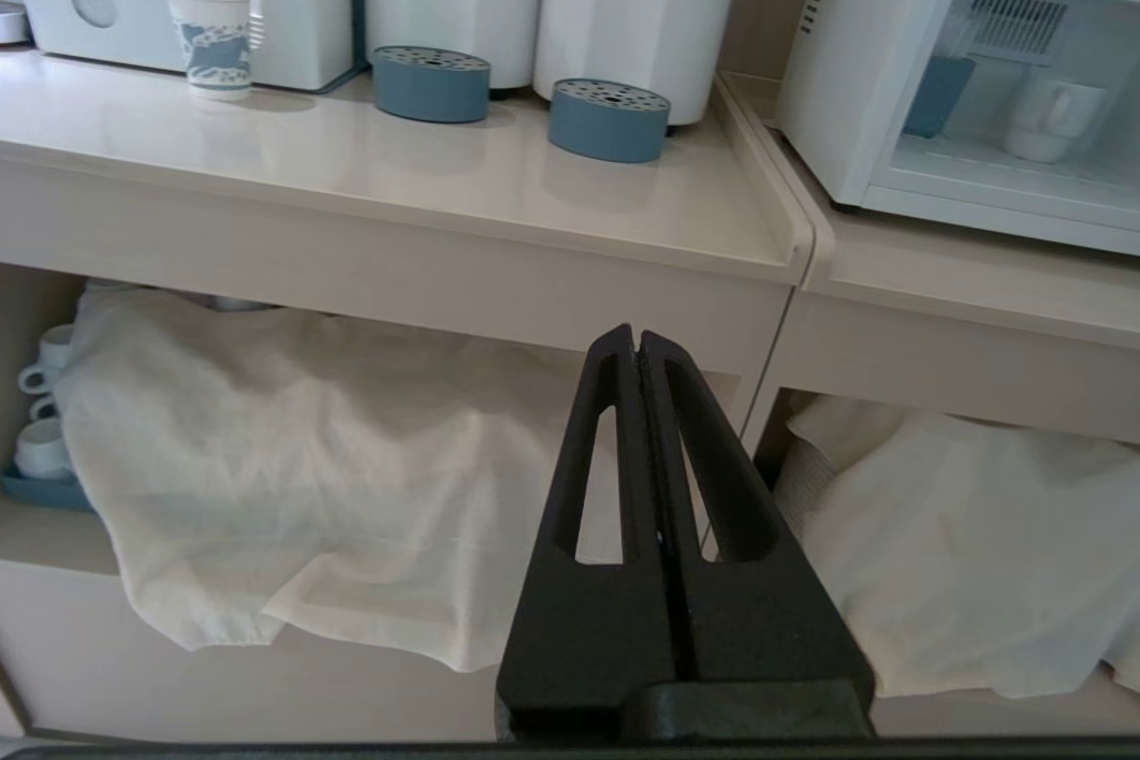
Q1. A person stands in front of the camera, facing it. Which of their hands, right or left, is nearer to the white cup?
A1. right

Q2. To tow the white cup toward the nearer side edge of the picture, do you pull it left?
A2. yes

